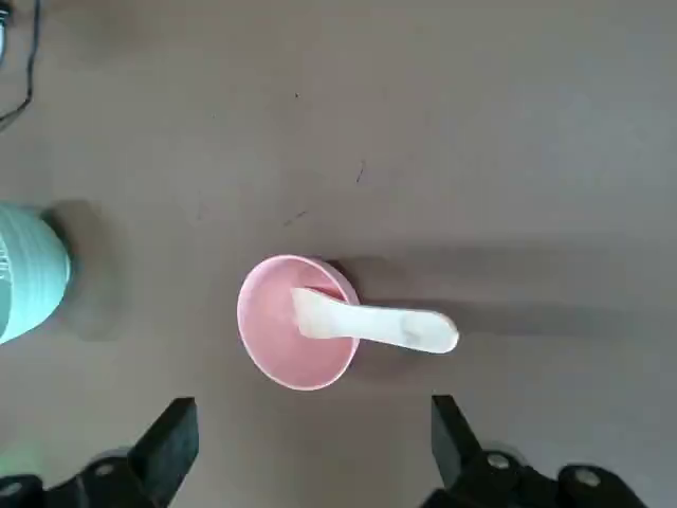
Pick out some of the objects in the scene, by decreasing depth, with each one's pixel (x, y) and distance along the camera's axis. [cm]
- light blue cup: [35, 266], 50.1 cm
- pink bowl: [269, 331], 39.3 cm
- white spatula: [318, 315], 36.9 cm

